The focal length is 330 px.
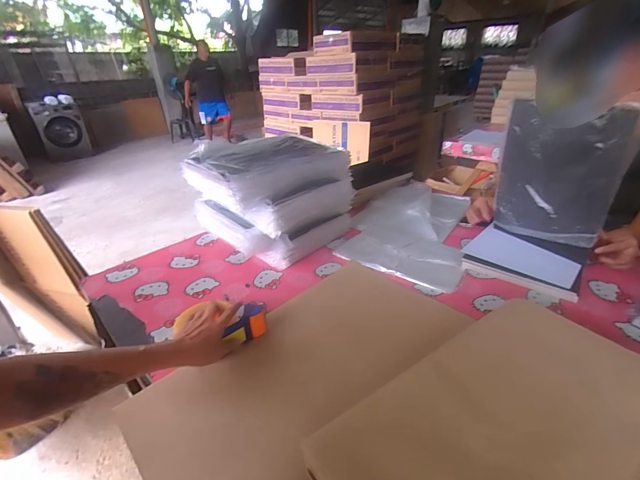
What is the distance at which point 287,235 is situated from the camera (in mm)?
884

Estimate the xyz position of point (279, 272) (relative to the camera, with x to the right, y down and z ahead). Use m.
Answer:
(-0.113, 0.089, 0.904)

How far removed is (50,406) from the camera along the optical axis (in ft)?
1.28

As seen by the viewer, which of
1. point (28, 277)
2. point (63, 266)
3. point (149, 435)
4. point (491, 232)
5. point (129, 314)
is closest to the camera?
point (149, 435)

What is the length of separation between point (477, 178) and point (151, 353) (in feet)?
8.58

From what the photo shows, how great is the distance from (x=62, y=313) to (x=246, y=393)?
1.66 meters

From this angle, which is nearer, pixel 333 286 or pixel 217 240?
pixel 333 286

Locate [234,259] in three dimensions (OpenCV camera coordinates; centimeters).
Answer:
(-25.4, 5.8, 96.9)

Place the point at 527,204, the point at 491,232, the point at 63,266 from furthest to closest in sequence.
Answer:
the point at 63,266, the point at 491,232, the point at 527,204

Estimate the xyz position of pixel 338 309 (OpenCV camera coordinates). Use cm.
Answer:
(4.4, 16.7, 78.1)

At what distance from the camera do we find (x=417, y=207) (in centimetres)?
121.4

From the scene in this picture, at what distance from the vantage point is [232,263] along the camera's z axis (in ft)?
3.15

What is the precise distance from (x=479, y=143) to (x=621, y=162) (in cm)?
169.1

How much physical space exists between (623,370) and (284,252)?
2.329 ft

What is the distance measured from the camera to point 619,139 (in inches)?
27.72

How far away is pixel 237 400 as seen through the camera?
1.872ft

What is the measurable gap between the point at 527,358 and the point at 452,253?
0.45m

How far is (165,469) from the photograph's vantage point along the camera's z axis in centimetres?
47.7

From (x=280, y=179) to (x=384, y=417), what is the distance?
605 mm

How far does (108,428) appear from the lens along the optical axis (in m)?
1.43

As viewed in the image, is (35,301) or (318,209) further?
(35,301)

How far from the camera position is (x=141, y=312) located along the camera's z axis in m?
0.77
